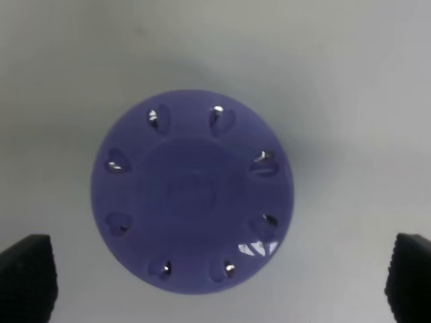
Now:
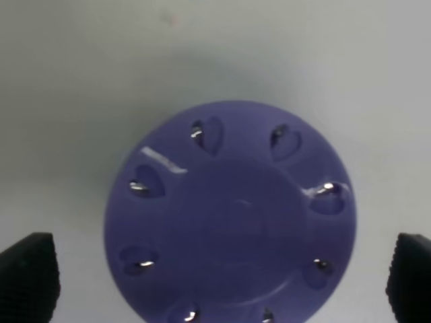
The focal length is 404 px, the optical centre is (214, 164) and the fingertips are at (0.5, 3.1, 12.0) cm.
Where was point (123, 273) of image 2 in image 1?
[109, 234]
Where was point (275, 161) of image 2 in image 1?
[215, 136]
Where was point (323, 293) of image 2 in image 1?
[273, 243]
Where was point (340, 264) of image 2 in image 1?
[283, 217]
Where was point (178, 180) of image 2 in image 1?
[140, 158]
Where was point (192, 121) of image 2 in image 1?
[146, 110]
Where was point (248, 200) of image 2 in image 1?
[196, 170]
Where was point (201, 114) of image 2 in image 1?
[152, 103]
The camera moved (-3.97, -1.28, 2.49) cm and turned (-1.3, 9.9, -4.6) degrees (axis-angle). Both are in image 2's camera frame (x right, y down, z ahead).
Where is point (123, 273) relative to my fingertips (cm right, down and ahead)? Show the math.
In image 1: (109, 234)
Lens distortion: small
Without the rotation = (109, 234) rotated by (1.3, -9.9, 4.6) degrees = (25, 217)
Disparity in x = 25 - 123 = -98 px
Pixels from centre = 25 - 214 = -189 px
Depth = (focal length * move right - pixels from centre * move ahead) / disparity = (404 * (-3.97) - (-189) * 2.49) / (-98) = (-1603.88 - (-470.61)) / (-98) = -1133.27 / (-98) = 11.6 cm
Right of the camera = (x - centre x) * depth / focal length = (123 - 214) * 11.6 / 404 = -2.6 cm
Down from the camera = (y - centre y) * depth / focal length = (273 - 164) * 11.6 / 404 = 3.1 cm
From the fingertips = (right, down, depth) - fingertips = (-2.6, 3.1, 11.6) - (0.5, 3.1, 12.0) = (-3.1, 0.0, -0.4) cm
If I closed now, would that point be between the fingertips? maybe
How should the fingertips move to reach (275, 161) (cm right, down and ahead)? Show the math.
In image 1: (215, 136)
Lens distortion: small
Without the rotation = (215, 136) rotated by (1.3, -9.9, 4.6) degrees = (147, 124)
Disparity in x = 147 - 275 = -128 px
Pixels from centre = 147 - 214 = -67 px
Depth = (focal length * move right - pixels from centre * move ahead) / disparity = (404 * (-3.97) - (-67) * 2.49) / (-128) = (-1603.88 - (-166.83)) / (-128) = -1437.05 / (-128) = 11.2 cm
Right of the camera = (x - centre x) * depth / focal length = (275 - 214) * 11.2 / 404 = 1.7 cm
Down from the camera = (y - centre y) * depth / focal length = (161 - 164) * 11.2 / 404 = -0.1 cm
From the fingertips = (right, down, depth) - fingertips = (1.7, -0.1, 11.2) - (0.5, 3.1, 12.0) = (1.2, -3.2, -0.8) cm
If I closed now, would that point be between the fingertips? no
